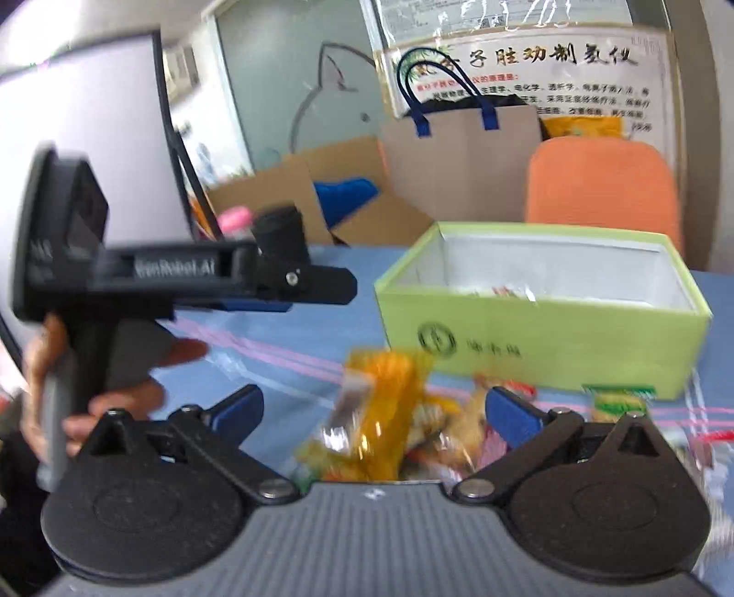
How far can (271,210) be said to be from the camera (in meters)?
0.507

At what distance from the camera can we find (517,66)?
769mm

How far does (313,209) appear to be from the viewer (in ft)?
2.142

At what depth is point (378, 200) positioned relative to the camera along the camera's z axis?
33.19 inches

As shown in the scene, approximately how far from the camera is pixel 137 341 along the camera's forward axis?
0.149 m

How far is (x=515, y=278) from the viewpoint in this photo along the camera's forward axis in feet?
1.253

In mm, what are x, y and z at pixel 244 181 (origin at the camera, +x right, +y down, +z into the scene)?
(-290, -274, 684)

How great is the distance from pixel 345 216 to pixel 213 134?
1.277m

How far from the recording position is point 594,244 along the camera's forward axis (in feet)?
1.030

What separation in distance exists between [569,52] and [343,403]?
1062 mm

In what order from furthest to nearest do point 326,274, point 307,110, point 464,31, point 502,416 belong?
point 307,110 > point 464,31 > point 326,274 > point 502,416

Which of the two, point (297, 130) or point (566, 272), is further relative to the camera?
point (297, 130)

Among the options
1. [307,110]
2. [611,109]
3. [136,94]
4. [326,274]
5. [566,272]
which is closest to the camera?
[326,274]

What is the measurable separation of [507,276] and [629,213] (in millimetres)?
421

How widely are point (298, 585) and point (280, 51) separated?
1.631 m

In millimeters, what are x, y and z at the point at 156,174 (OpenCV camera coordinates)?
(-556, -331, 693)

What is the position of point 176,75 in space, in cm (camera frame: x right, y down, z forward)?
(-111.6, -128.8, 135.4)

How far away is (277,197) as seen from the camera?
669 millimetres

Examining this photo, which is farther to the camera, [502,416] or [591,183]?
[591,183]

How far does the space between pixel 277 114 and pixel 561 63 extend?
1178 millimetres

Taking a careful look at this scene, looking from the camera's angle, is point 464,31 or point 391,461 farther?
point 464,31

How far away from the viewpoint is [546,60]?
2.325 ft

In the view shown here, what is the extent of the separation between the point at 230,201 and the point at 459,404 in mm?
705
